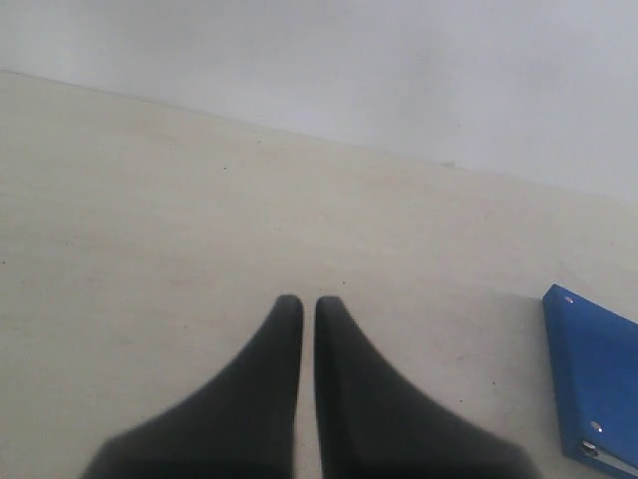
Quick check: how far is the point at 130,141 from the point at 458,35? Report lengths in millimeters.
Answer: 416 mm
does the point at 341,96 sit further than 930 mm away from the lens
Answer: no
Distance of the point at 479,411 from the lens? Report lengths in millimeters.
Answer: 370 mm
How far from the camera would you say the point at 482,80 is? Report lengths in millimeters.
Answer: 659 mm
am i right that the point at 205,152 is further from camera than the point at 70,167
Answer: yes
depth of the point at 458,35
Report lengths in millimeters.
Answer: 619 mm
